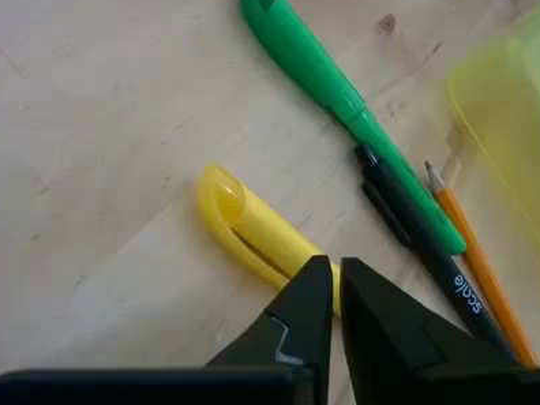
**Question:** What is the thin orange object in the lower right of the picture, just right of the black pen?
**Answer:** Pencil

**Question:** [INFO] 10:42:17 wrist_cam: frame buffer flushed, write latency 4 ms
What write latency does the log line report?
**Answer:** The log line reports a write latency of 4 ms.

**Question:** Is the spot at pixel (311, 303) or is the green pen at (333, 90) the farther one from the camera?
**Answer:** green pen at (333, 90)

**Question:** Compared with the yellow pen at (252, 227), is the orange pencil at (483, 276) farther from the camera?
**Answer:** Yes

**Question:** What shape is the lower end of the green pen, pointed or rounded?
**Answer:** Rounded

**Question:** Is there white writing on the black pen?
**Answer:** Yes, there is.

